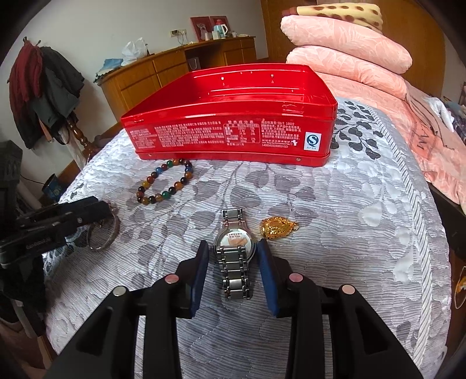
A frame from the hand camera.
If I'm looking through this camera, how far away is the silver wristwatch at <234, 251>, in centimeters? 11.4
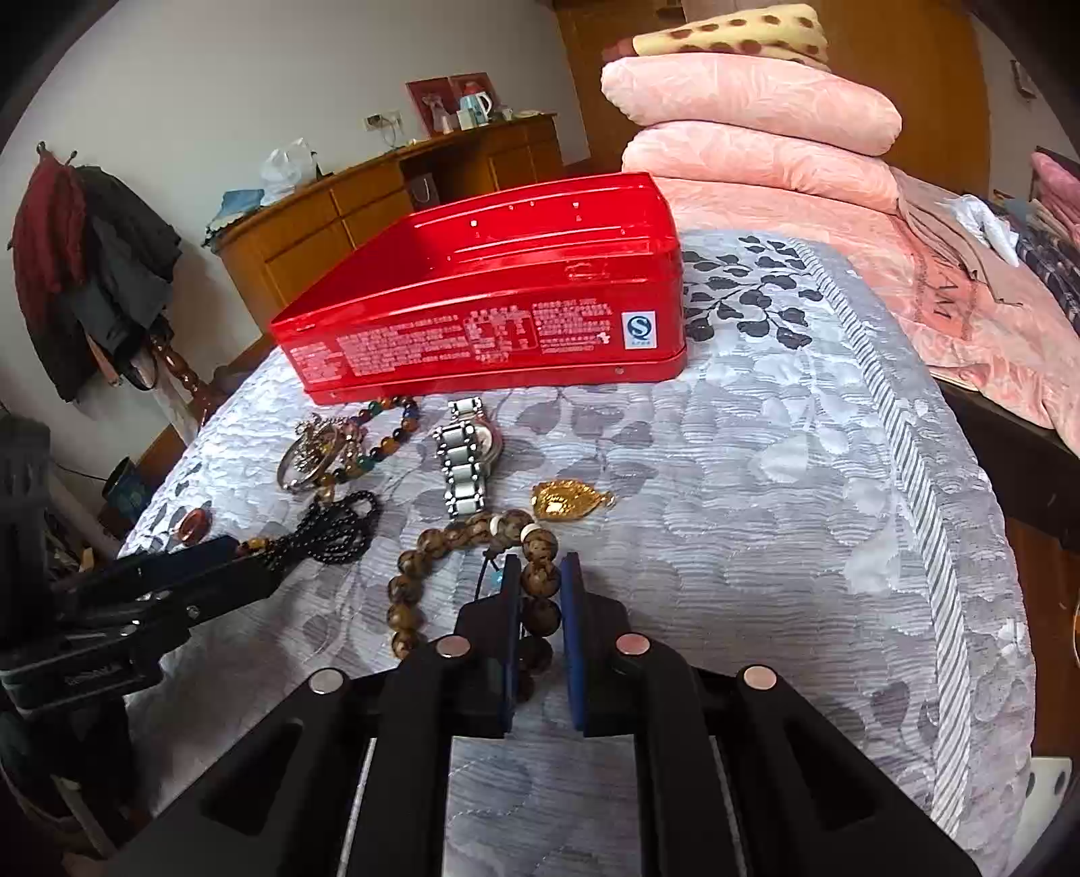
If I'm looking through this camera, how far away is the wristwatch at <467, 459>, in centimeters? 16.6
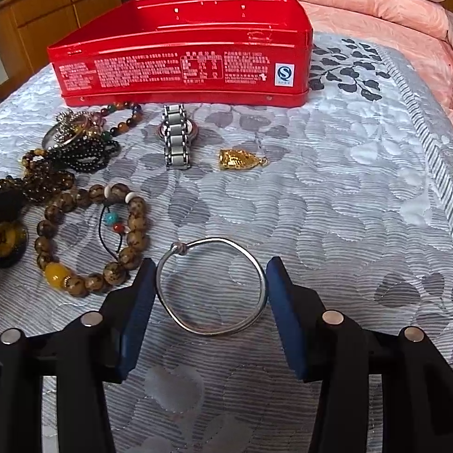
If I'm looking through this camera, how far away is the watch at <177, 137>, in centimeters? 18.8
